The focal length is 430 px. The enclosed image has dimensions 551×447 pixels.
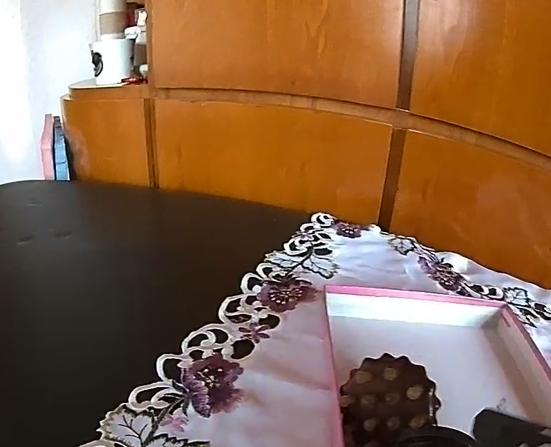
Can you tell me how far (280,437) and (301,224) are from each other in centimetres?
34.4

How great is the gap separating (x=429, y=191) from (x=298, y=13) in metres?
0.297

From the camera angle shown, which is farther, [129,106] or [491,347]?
[129,106]

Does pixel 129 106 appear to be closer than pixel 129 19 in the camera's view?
Yes

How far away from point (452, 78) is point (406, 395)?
0.431 m

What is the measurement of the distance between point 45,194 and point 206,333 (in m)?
0.517

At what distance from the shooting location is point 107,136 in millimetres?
736

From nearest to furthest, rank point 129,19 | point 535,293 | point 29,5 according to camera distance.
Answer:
1. point 535,293
2. point 129,19
3. point 29,5

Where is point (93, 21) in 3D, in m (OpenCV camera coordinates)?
(-0.535, -0.691, 1.172)

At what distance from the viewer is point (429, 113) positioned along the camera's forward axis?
526 mm

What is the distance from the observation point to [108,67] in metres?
0.755

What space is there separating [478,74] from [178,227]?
0.441 m

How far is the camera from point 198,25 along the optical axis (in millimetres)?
585

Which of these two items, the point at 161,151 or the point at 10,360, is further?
the point at 161,151

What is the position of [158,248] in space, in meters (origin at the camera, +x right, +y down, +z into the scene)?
(-0.136, 0.027, 0.485)

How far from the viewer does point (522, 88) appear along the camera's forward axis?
1.517 ft

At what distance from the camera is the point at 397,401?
21.8 centimetres

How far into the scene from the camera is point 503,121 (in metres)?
0.489

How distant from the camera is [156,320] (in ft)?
1.165

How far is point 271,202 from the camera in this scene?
25.71 inches

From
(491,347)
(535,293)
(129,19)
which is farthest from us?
(129,19)

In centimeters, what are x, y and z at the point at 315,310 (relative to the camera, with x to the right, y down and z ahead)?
(3.6, 7.8, 37.7)

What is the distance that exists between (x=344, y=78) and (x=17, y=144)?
146.2 cm
